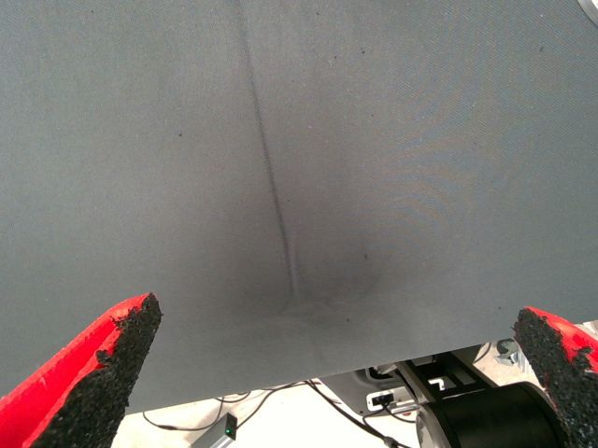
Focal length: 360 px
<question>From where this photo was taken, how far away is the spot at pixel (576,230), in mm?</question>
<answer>235 mm</answer>
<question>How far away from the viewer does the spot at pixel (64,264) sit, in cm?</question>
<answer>20.7 cm</answer>
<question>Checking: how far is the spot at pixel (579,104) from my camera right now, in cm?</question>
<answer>21.0 cm</answer>
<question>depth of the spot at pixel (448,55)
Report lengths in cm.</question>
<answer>19.4 cm</answer>
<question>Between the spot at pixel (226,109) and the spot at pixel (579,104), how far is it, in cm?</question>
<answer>20.3 cm</answer>
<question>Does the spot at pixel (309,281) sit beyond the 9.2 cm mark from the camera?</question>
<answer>yes</answer>
